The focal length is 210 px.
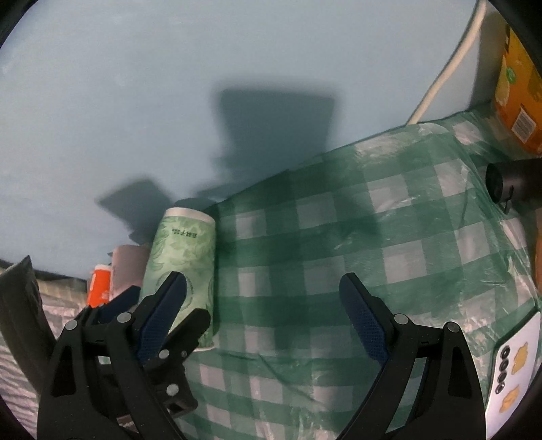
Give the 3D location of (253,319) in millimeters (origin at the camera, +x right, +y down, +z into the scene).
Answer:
(-9, 95, 184)

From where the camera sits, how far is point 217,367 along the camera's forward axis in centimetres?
18.7

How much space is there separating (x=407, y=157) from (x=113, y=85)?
229mm

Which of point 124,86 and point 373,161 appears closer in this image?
point 124,86

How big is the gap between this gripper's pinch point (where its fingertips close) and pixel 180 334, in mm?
67

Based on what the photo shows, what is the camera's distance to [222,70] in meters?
0.10

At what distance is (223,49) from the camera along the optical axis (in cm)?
8.5

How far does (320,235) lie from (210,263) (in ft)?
0.35

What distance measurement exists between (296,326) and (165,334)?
11.9 cm

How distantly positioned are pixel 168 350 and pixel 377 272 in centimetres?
15.8

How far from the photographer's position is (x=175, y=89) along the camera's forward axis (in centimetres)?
10.2

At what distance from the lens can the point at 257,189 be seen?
21.8cm

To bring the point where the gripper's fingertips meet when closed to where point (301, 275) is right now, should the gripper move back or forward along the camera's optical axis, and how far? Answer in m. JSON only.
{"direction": "forward", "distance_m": 0.045}

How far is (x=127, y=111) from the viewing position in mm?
104

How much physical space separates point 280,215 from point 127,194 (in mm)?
161

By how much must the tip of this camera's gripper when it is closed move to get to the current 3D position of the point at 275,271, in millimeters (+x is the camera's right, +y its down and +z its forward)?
(10, 10, 58)

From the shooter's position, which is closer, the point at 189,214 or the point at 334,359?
the point at 334,359

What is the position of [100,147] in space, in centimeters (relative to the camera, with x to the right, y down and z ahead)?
(-12.9, -5.8, 12.1)

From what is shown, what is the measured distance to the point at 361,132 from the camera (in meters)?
0.16

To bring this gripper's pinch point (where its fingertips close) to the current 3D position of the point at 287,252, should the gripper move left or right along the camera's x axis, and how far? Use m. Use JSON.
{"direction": "right", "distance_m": 0.020}

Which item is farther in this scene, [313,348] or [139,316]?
[313,348]

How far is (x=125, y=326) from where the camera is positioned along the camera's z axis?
0.06 metres

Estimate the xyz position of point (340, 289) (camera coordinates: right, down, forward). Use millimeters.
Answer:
(43, 39, 107)

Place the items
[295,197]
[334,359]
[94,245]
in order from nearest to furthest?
[334,359]
[295,197]
[94,245]

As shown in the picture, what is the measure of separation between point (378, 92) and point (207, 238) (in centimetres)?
20.1

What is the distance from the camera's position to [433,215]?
129mm

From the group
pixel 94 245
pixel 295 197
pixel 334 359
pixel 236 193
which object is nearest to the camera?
pixel 334 359
